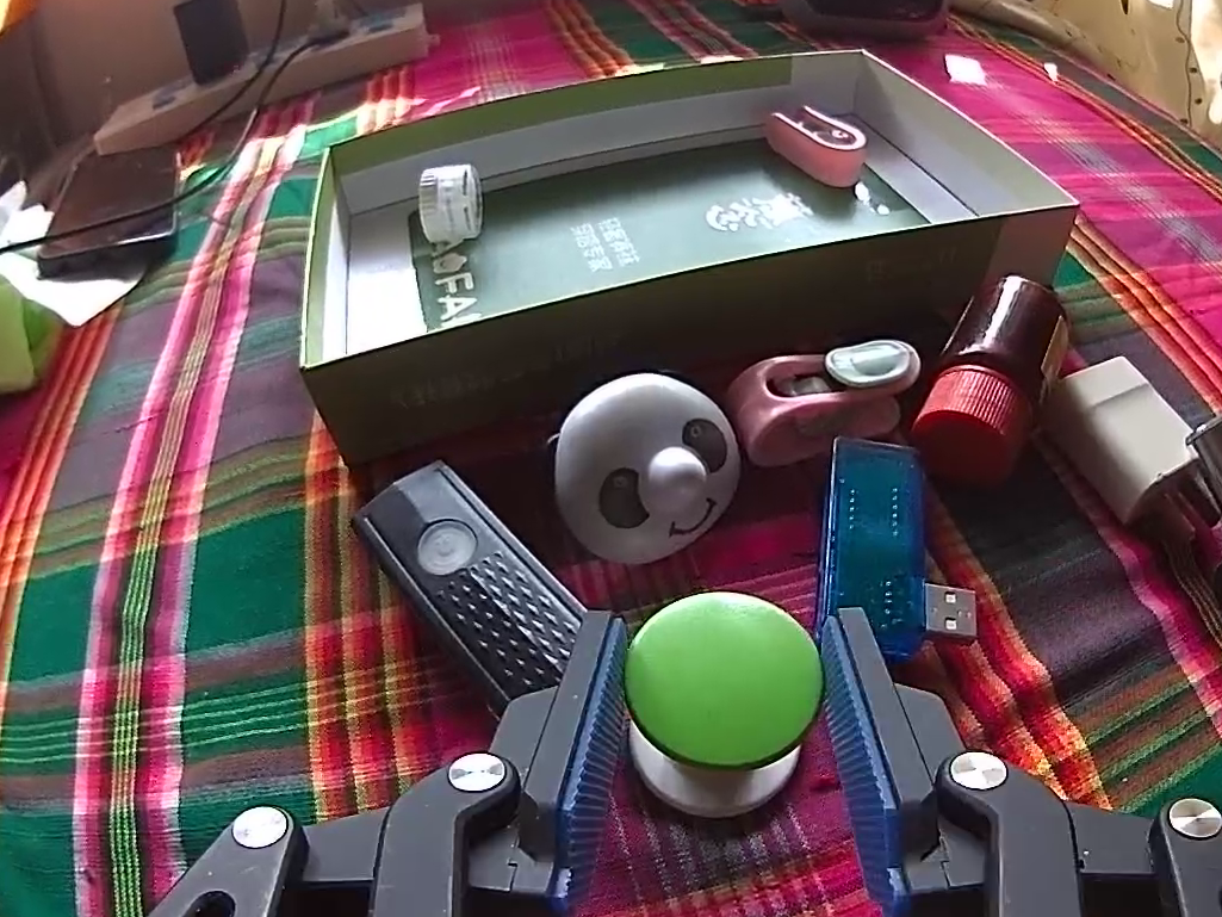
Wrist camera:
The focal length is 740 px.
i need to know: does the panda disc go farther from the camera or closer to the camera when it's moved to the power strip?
farther

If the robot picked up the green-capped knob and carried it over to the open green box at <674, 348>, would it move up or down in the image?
up

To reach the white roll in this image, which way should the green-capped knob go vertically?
up

